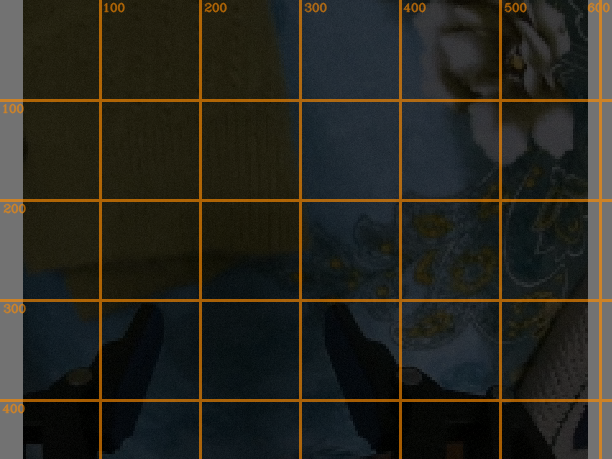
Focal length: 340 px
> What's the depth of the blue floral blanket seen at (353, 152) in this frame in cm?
22.5
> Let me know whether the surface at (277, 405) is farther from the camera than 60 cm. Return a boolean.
false
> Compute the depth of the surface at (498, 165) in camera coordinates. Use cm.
23.5
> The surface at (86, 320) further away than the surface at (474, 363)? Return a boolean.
false
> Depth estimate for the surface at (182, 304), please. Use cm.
23.8
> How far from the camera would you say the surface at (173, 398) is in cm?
25.7
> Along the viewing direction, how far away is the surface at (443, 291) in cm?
25.2
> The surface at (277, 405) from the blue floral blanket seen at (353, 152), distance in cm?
21.2
